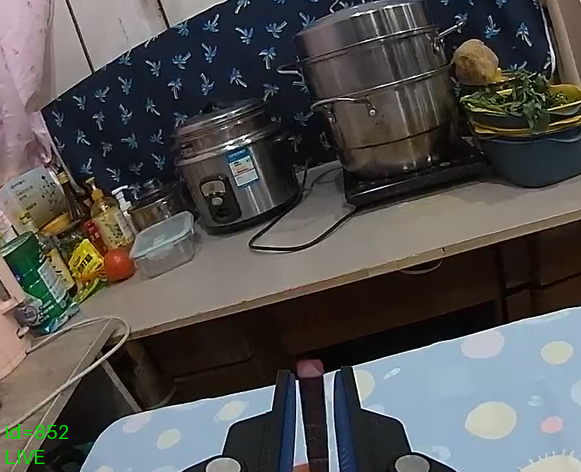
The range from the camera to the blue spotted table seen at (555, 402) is 32 cm.
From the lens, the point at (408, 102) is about 74 cm away.
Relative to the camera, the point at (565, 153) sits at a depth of 62 cm.
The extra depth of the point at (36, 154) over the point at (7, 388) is 57 cm.
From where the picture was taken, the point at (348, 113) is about 77 cm away.
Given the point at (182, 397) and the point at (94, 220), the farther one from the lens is the point at (94, 220).
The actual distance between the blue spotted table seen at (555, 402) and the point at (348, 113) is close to 60 cm.
